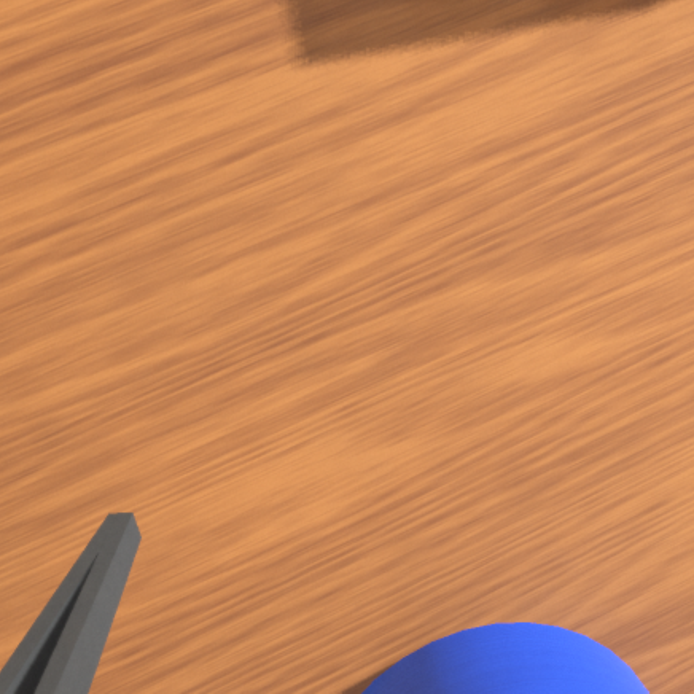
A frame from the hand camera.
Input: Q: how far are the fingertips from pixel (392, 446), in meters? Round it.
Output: 0.11 m
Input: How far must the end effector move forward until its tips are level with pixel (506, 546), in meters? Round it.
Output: 0.08 m
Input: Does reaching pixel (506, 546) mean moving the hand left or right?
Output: right
